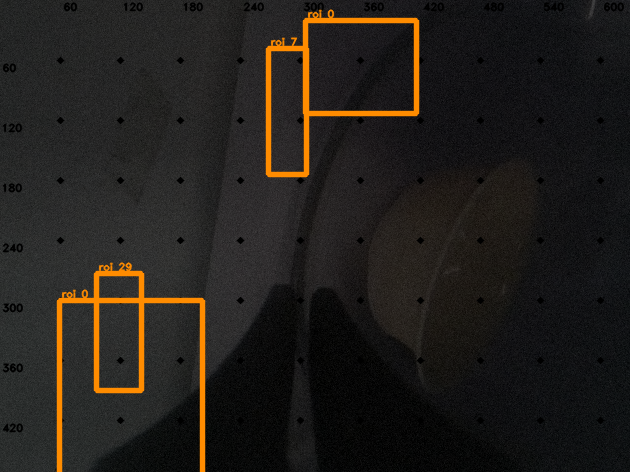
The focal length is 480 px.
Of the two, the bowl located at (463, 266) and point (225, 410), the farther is the bowl located at (463, 266).
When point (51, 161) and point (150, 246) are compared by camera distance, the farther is point (150, 246).
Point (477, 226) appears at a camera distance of 11.3 in.
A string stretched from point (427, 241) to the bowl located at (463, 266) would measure 3.5 in.
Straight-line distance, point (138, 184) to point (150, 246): 1.2 in.
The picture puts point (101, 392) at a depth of 8.7 in.
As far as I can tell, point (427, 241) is 8.5 in from the camera.
